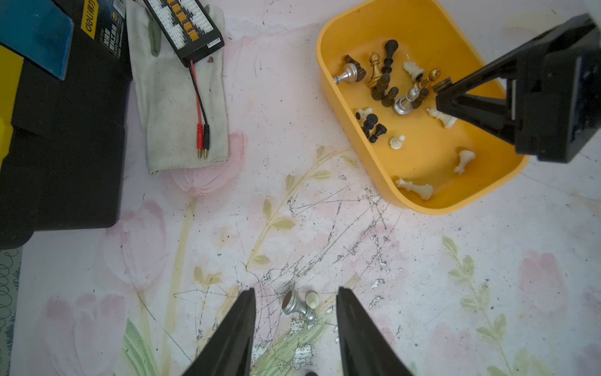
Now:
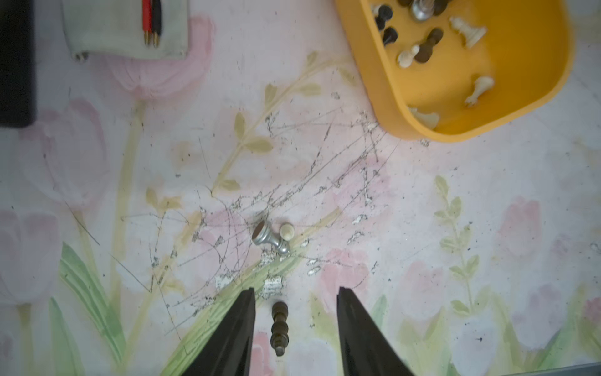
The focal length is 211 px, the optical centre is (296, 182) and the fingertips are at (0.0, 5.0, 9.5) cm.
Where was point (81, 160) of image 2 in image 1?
[147, 248]
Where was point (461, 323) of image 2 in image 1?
out of view
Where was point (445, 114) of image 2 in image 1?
[438, 183]
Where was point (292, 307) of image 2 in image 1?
out of view
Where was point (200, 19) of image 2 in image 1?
[236, 134]
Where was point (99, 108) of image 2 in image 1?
[163, 206]
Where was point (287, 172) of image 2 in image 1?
[308, 244]
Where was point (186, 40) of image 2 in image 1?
[227, 150]
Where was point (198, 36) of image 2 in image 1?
[235, 146]
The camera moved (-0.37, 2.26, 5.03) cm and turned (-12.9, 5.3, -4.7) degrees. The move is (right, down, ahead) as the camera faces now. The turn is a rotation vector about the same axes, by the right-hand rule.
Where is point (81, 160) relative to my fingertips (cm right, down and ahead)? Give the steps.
In image 1: (147, 248)
Lens distortion: small
Corrected for the turn = (147, 248) rotated by (12.9, -5.3, 4.7) degrees = (119, 188)
Shift in x = 119 − 81 = 38 px
Pixels from centre = 119 − 296 = -177 px
Depth = (focal length × move right − pixels from centre × move ahead) / shift = (211 × (-0.37) − (-177) × 5.03) / 38 = (-78.07 − (-890.31)) / 38 = 812.24 / 38 = 21.4 cm
Right of the camera ≈ -21.9 cm
Down from the camera ≈ -2.1 cm
Offset = (right, down, depth) − fingertips = (-21.9, -2.1, 21.4) − (0.0, 5.0, 9.5) = (-21.9, -7.1, 11.9) cm
Between the fingers? no
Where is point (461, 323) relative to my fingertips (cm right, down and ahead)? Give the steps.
In image 1: out of view, so can't triangulate
Depth ≈ 24.5 cm
Right of the camera ≈ 19.2 cm
Down from the camera ≈ 15.4 cm
Offset = (right, down, depth) − fingertips = (19.2, 15.4, 24.5) − (0.0, 5.0, 9.5) = (19.2, 10.4, 15.0) cm
Between the fingers? no
